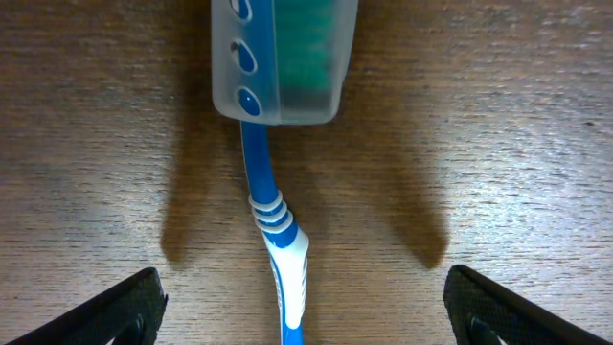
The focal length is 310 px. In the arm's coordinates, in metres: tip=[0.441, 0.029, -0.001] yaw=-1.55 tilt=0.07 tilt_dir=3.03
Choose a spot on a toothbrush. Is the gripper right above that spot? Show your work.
Toothbrush: pixel (280, 71)
Going straight down, the gripper lands at: (304, 283)
Gap right in the picture ~ -0.005 m
Gap up in the picture ~ 0.066 m
Picture right, in the arm's axes = (cos(yaw), sin(yaw)) = (cos(-1.55), sin(-1.55)) = (0.021, -1.000)
Picture up, in the arm's axes = (-sin(yaw), cos(yaw)) = (1.000, 0.021)
Move = gap right * picture right + gap up * picture up = -0.005 * (0.021, -1.000) + 0.066 * (1.000, 0.021) = (0.066, 0.006) m
Target = tip + move = (0.441, 0.029) + (0.066, 0.006) = (0.507, 0.035) m
Distance to move = sqrt(0.066**2 + 0.006**2) = 0.066 m
Lined up (within 0.02 m)? 0.066 >= 0.02, so no
